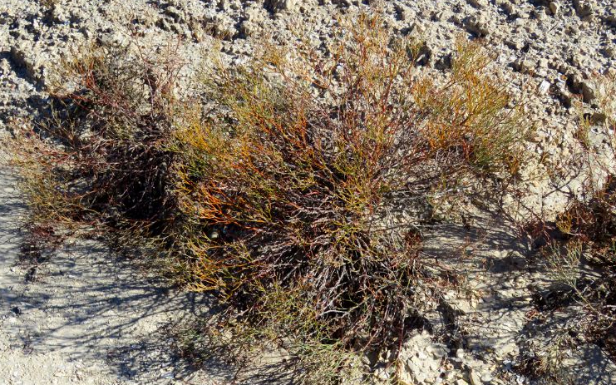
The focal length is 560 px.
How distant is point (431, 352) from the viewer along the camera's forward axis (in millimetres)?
3755

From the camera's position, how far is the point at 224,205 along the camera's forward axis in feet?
13.3

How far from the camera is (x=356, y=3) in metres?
5.30

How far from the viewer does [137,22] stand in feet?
17.3

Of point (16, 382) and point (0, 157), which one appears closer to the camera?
point (16, 382)

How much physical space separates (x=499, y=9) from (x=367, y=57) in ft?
5.60

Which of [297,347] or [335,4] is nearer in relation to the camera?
[297,347]

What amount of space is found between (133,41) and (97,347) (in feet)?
8.85

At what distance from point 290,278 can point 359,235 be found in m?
0.57

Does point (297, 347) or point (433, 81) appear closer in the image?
point (297, 347)

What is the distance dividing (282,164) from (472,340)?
1.73 meters

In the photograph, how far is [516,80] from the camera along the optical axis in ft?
15.6

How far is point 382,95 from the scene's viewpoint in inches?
166

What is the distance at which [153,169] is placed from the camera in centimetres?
438

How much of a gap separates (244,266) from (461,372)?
1.61m

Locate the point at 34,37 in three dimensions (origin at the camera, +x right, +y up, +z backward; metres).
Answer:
(-2.58, 1.46, -5.29)

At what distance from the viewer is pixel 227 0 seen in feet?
17.6

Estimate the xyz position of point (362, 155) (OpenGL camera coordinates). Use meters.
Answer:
(0.36, 0.24, -3.76)

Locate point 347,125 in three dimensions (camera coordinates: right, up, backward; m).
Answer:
(0.28, 0.48, -4.00)

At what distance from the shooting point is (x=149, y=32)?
205 inches

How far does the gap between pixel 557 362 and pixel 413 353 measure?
2.90ft
